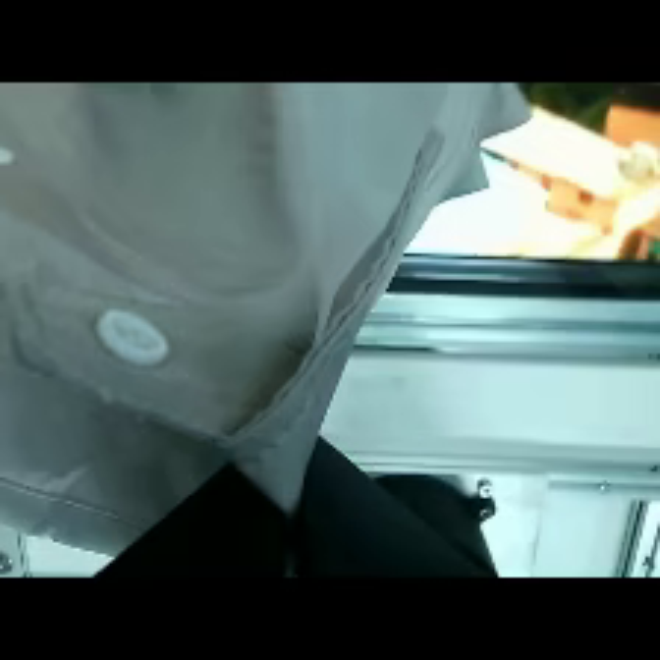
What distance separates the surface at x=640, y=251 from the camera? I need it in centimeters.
41.1 centimeters.

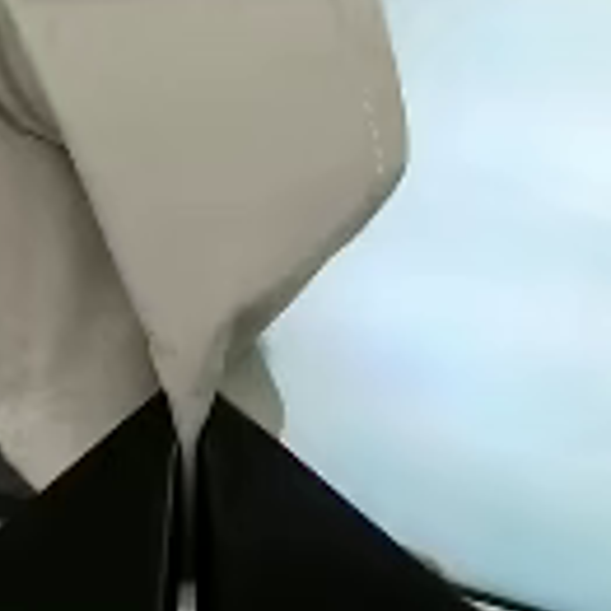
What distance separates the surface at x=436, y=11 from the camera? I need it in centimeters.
38.3 centimeters.

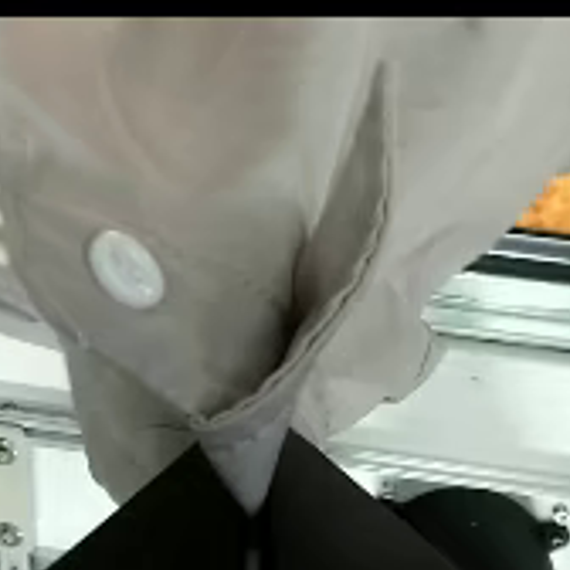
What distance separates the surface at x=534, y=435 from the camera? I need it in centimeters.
45.8 centimeters.

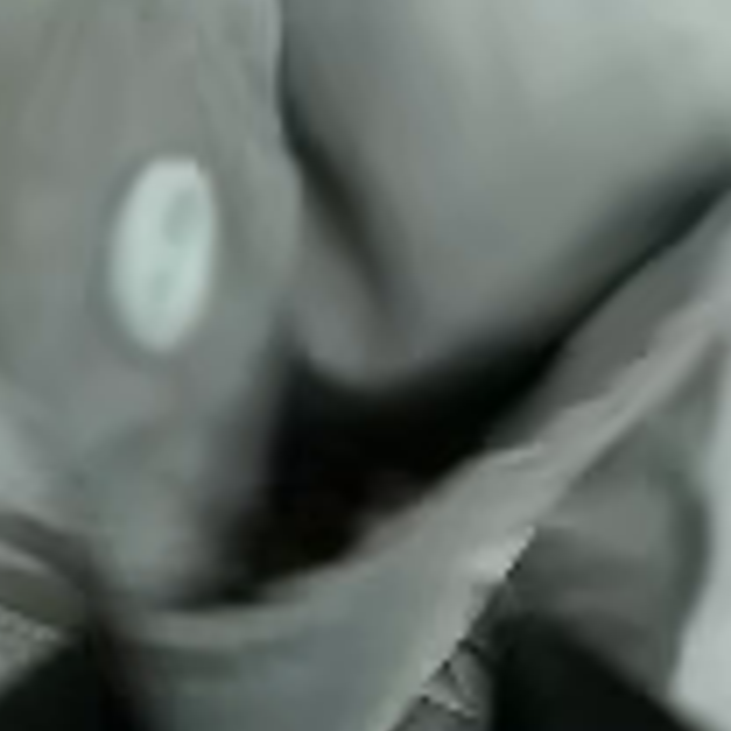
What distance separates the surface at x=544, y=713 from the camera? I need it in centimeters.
12.2 centimeters.

